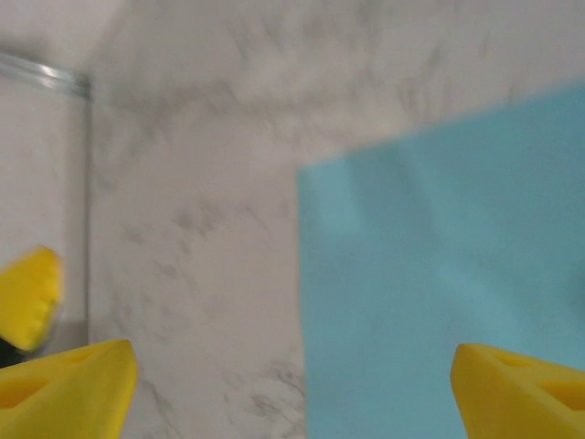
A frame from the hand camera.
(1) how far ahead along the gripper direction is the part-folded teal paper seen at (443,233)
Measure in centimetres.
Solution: 8.1 cm.
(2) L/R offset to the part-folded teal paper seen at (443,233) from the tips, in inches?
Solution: Right 2.7 in.
